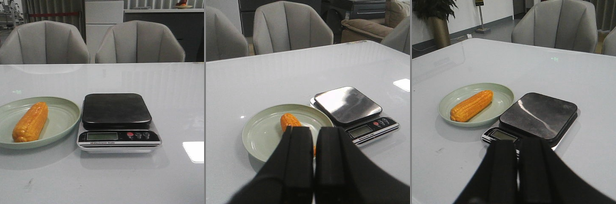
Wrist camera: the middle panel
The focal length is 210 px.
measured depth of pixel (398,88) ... 69 centimetres
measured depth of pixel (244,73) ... 75 centimetres
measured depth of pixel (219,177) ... 39 centimetres
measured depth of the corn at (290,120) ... 46 centimetres
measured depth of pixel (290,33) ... 126 centimetres
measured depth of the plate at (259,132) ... 47 centimetres
